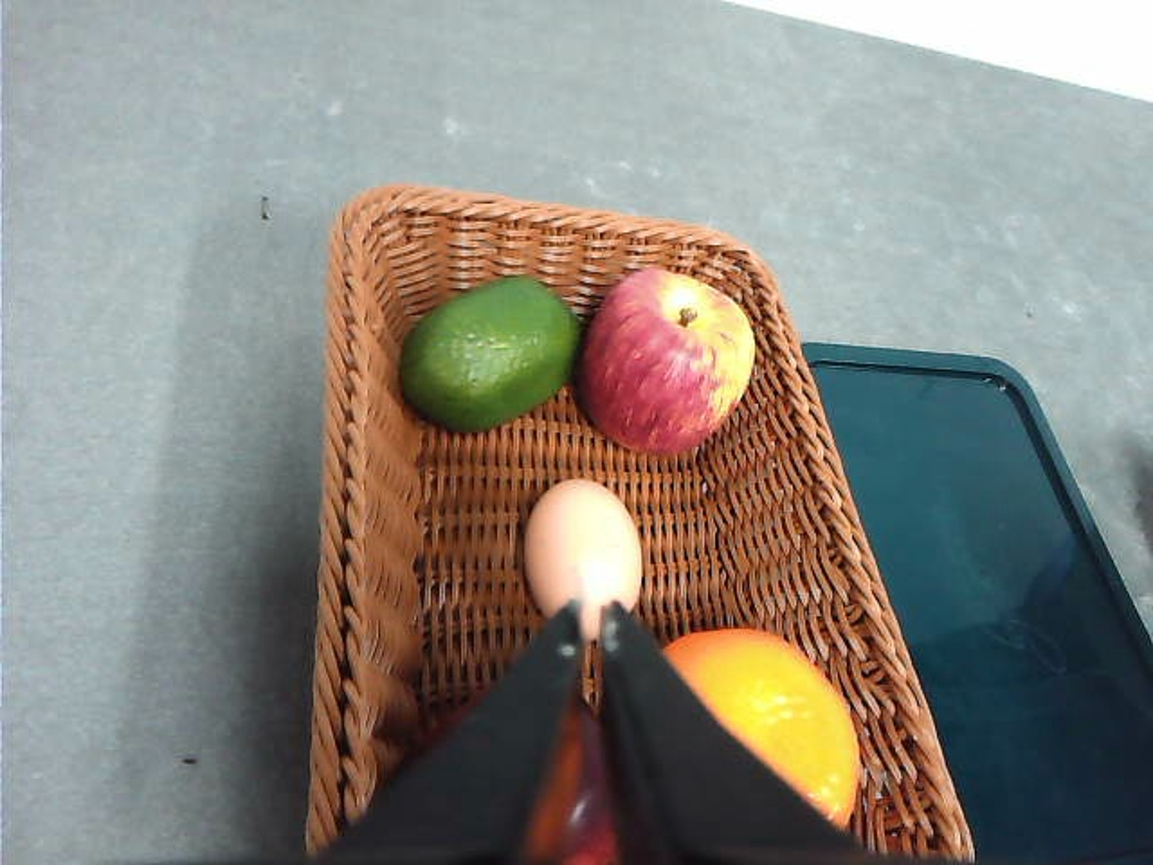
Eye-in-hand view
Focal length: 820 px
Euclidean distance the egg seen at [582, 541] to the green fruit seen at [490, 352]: 0.079 metres.
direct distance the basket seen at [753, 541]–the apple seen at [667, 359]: 0.088 metres.
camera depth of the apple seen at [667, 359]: 0.317 metres.
